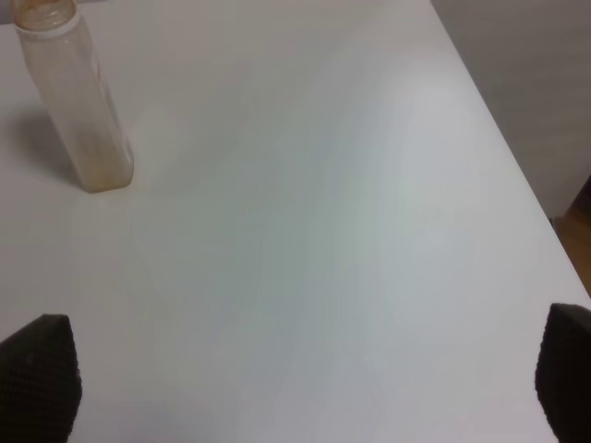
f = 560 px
Question: Should you shift left or right to be lined up with the bottle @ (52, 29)?
a. left b. right
Answer: a.

Question: How far forward must the end effector still travel before its fingertips draw level with the bottle?
a. 0.28m b. 0.43m c. 0.18m
Answer: a.

Question: Am I supposed to move up or down in my camera frame to point at the bottle?
a. up b. down
Answer: a.

